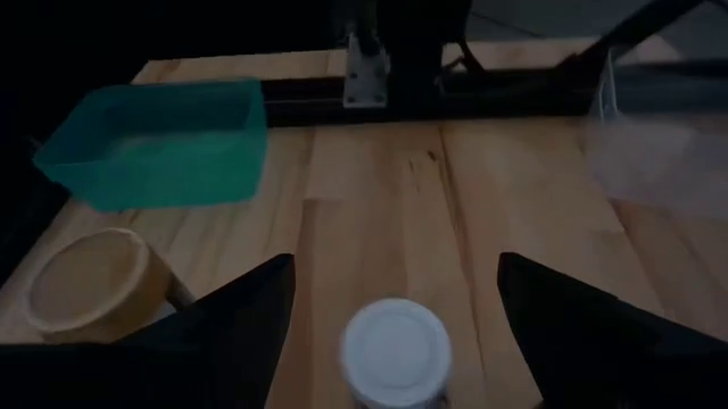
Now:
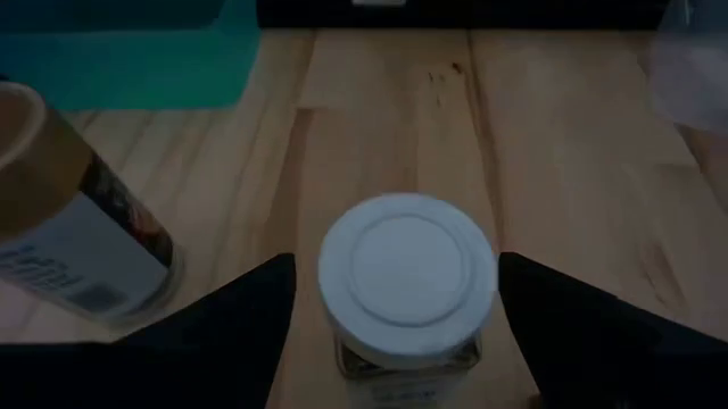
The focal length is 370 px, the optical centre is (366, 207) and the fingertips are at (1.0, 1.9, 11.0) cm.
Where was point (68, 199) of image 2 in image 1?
[158, 305]
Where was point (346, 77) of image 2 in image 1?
[342, 170]
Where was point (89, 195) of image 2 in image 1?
[169, 301]
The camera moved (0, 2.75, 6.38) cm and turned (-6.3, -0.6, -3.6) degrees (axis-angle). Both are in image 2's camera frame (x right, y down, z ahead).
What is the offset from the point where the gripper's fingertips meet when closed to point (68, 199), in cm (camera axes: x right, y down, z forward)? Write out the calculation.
Match in image 1: (158, 305)
Lens distortion: small
With the camera's turn undone = (158, 305) rotated by (6.3, 0.6, 3.6) degrees = (163, 249)
Disparity in x = 163 - 68 = 95 px
Pixels from centre = 163 - 366 = -203 px
Depth = (focal length × move right - pixels from centre × move ahead) / disparity = (370 × 0 - (-203) × 6.38) / 95 = (0 - (-1295.14)) / 95 = 1295.14 / 95 = 13.6 cm
Right of the camera ≈ -11.1 cm
Down from the camera ≈ -0.3 cm
From the fingertips = (right, down, depth) - fingertips = (-11.1, -0.3, 13.6) - (1.0, 1.9, 11.0) = (-12.1, -2.2, 2.6) cm
Between the fingers? no
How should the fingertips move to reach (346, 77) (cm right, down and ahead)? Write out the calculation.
Match in image 1: (342, 170)
Lens distortion: small
With the camera's turn undone = (342, 170) rotated by (6.3, 0.6, 3.6) degrees = (349, 127)
Disparity in y = 127 - 77 = 50 px
Pixels from centre = 127 - 207 = -80 px
Depth = (focal length × move down - pixels from centre × move ahead) / disparity = (370 × 2.75 - (-80) × 6.38) / 50 = (1017.5 - (-510.4)) / 50 = 1527.9 / 50 = 30.6 cm
Right of the camera = (x - centre x) × depth / focal length = (346 - 366) × 30.6 / 370 = -1.7 cm
Down from the camera = (y - centre y) × depth / focal length = (77 - 207) × 30.6 / 370 = -10.8 cm
From the fingertips = (right, down, depth) - fingertips = (-1.7, -10.8, 30.6) - (1.0, 1.9, 11.0) = (-2.7, -12.7, 19.6) cm
Between the fingers? no
